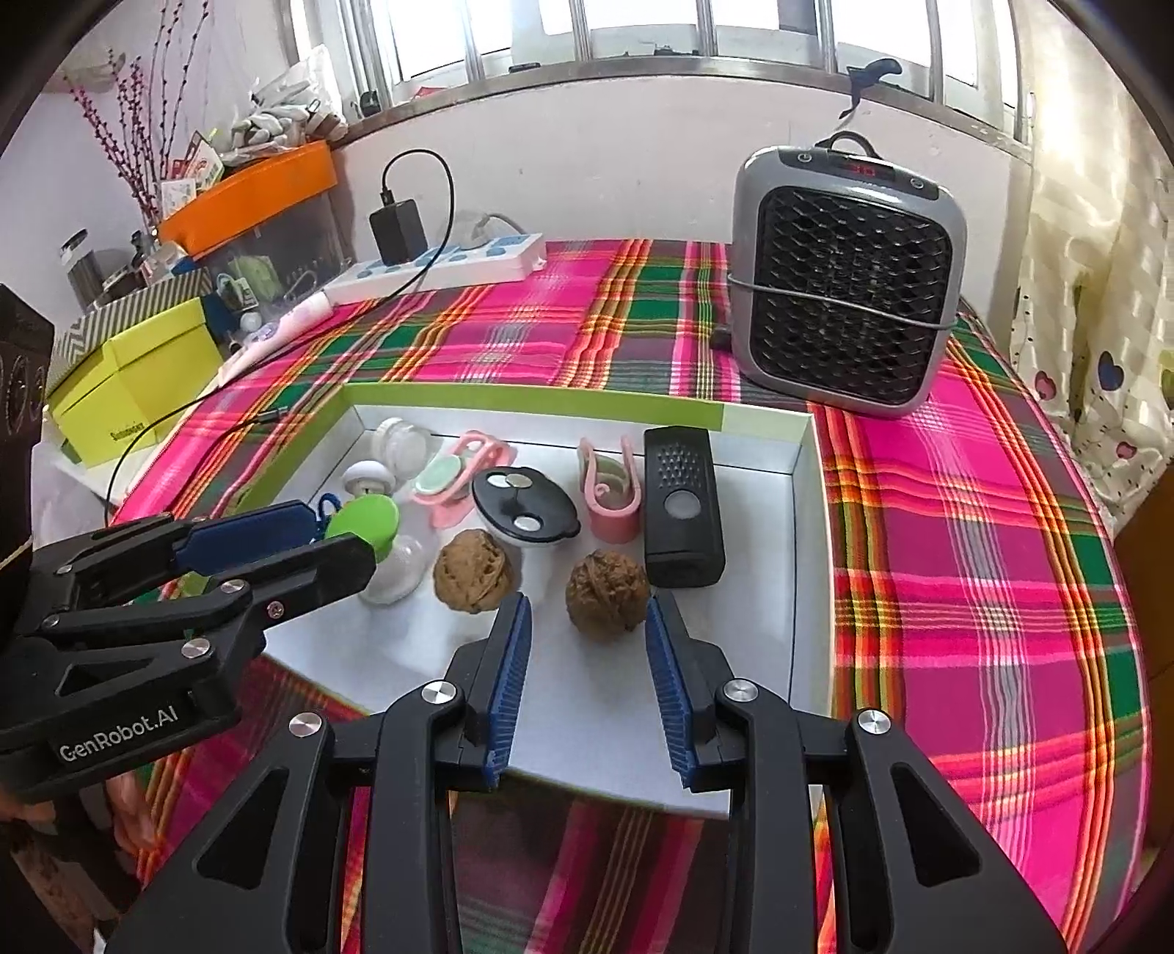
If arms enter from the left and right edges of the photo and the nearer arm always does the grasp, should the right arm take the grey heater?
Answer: yes
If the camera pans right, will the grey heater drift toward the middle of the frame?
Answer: yes
